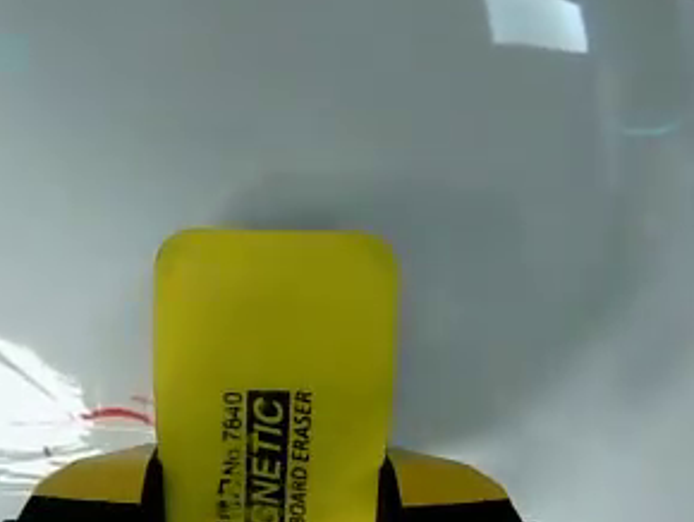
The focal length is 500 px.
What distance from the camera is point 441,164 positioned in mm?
134

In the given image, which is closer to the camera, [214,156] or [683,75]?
[214,156]

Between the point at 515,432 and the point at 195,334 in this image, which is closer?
the point at 195,334

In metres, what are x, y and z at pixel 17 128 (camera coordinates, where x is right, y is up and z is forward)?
(-0.090, 0.036, 0.114)

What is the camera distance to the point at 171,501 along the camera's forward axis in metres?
0.086

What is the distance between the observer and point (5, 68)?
113 millimetres

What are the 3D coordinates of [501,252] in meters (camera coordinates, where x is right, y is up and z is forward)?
(0.043, 0.002, 0.137)

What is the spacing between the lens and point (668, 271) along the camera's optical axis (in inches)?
5.86

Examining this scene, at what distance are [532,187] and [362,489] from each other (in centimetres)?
9.4

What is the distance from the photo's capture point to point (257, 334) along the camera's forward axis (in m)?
0.090

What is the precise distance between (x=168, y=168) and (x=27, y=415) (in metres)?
0.081

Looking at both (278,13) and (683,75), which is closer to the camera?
(278,13)

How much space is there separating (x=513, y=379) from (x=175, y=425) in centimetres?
9.5

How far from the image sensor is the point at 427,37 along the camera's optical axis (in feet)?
0.434

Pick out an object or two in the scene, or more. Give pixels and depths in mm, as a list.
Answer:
- yellow whiteboard eraser (276,372): 91 mm

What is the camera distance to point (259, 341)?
0.090m

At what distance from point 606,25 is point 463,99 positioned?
6.8cm

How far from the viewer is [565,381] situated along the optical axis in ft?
0.467
